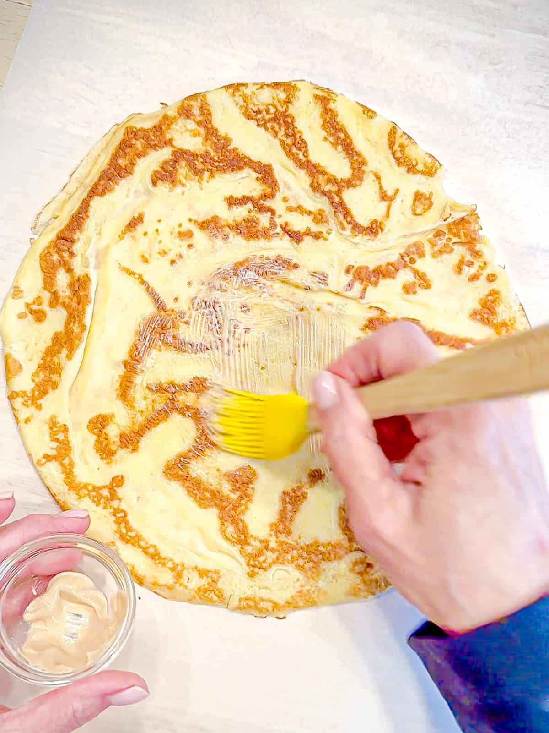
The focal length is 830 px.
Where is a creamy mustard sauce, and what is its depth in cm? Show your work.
Location: (70, 624)
Edges: (29, 663), (117, 593)
Span in the image = √((117 − 29)² + (663 − 593)²) = 112 px
Actual span ≈ 4.8 cm
Depth = focal length × actual span ÷ span in the image = 830 × 4.8 ÷ 112 = 35.6 cm
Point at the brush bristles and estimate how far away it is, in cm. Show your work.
Location: (258, 423)
Edges: (212, 418), (306, 428)
Span in the image = √((306 − 212)² + (428 − 418)²) = 95 px
Actual span ≈ 4.2 cm
Depth = focal length × actual span ÷ span in the image = 830 × 4.2 ÷ 95 = 36.7 cm
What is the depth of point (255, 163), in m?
0.389
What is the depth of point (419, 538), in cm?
31.2
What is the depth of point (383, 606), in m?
0.384
